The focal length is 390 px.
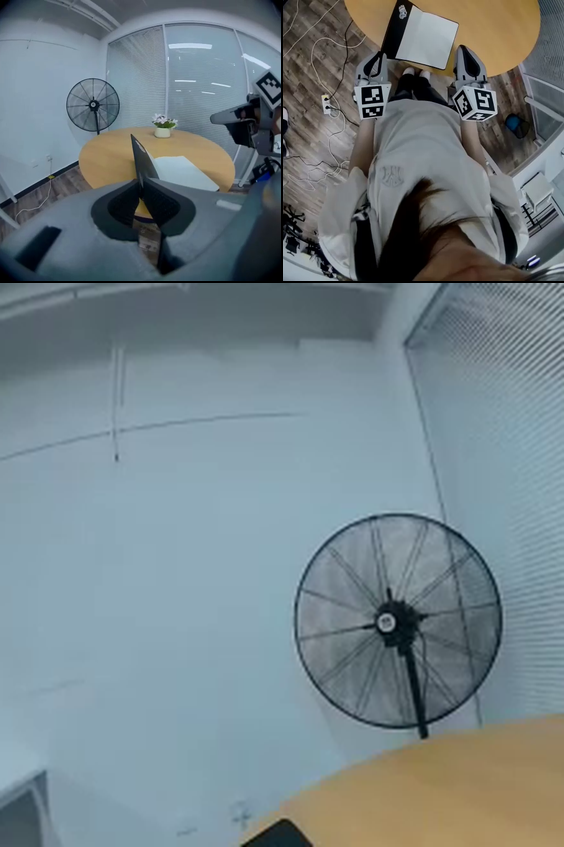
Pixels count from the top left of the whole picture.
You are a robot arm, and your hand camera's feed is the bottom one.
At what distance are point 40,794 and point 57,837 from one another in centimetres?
20.8

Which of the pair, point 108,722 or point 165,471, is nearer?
point 108,722

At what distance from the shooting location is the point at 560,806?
0.34 m

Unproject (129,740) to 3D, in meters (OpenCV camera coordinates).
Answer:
(-0.666, 0.689, 1.521)

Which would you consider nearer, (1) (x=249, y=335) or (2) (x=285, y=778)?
(2) (x=285, y=778)

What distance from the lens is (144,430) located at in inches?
72.62

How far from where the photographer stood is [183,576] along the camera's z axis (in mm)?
1691

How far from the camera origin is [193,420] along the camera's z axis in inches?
73.60

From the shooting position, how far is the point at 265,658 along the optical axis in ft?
5.33

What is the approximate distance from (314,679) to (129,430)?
4.592 feet

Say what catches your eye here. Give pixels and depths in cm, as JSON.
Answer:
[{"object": "pedestal fan", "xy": [398, 628], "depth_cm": 131.5}]

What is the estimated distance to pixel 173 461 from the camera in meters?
1.81

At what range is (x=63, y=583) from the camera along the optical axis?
1.66 m

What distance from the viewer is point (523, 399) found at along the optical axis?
107.1 cm

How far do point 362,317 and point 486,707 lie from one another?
85.94 inches

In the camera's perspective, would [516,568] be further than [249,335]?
No

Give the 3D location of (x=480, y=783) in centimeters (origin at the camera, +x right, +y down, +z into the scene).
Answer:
(29.5, 33.0, 47.2)

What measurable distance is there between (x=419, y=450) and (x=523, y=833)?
1685 mm
